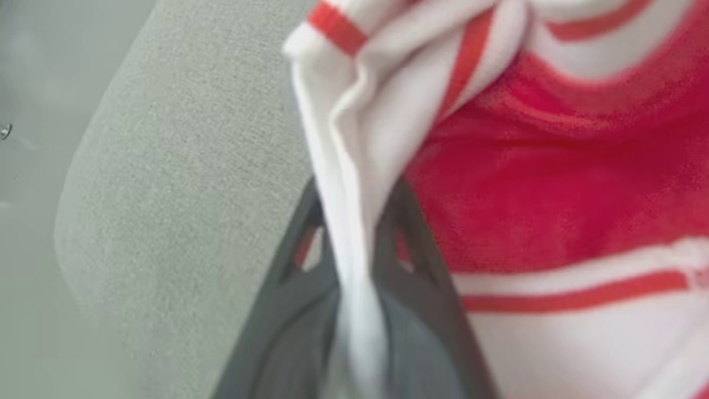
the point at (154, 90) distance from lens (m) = 0.41
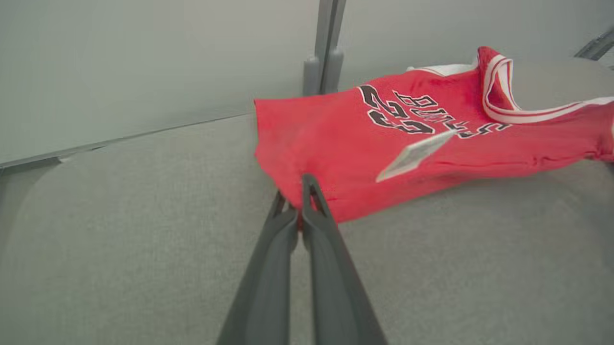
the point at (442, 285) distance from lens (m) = 0.23
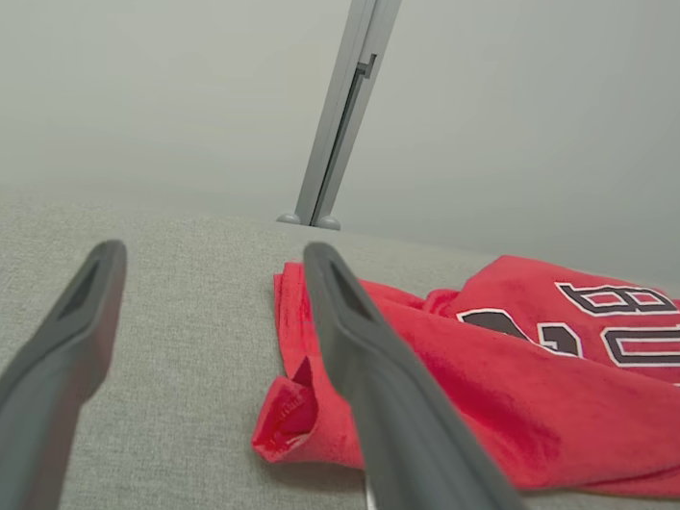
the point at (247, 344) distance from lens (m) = 0.29
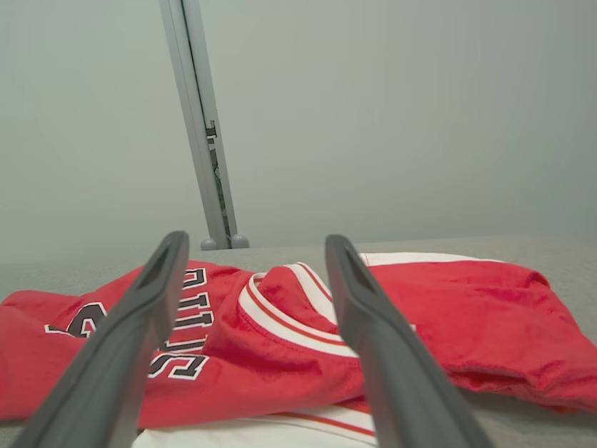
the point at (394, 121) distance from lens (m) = 0.69
